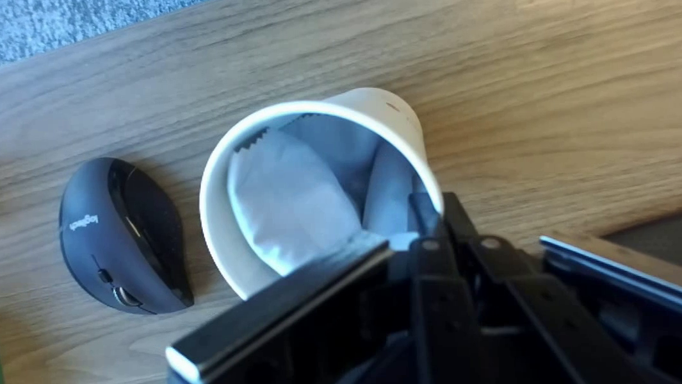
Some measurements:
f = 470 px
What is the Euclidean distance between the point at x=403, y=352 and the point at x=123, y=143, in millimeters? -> 262
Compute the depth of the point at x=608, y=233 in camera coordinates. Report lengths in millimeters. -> 263
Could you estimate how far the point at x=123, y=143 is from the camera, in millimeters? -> 298
